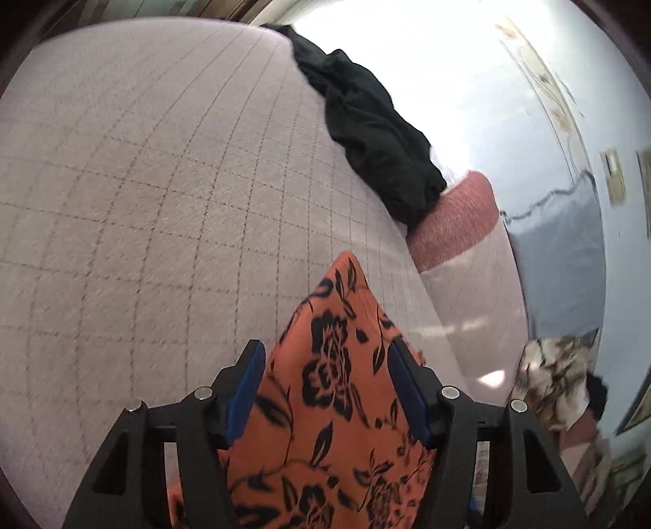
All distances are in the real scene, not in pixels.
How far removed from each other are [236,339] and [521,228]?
731 mm

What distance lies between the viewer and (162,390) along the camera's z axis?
12.6 centimetres

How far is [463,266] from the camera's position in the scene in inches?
20.76

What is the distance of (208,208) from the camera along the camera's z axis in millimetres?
190

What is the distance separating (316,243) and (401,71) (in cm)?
70.7

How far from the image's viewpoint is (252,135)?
0.812ft

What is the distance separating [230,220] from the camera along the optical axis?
0.203 m

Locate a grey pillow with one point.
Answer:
[561,265]

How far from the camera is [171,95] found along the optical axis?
0.173 metres

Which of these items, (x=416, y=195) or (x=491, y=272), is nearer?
(x=416, y=195)

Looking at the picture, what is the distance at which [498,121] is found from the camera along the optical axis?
0.500 metres

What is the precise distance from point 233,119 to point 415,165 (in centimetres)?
32.8

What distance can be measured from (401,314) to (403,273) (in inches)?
3.35

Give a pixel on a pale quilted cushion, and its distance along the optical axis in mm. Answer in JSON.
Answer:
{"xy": [142, 203], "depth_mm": 146}

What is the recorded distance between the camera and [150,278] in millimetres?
141

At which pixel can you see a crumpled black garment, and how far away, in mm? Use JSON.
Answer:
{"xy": [366, 121], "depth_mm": 366}

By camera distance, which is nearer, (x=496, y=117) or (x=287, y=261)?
(x=287, y=261)

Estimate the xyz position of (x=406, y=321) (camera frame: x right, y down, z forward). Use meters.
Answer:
(0.137, 0.070, 0.400)

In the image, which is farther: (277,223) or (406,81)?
(406,81)

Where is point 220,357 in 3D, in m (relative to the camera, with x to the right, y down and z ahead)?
(-0.076, 0.057, 0.166)
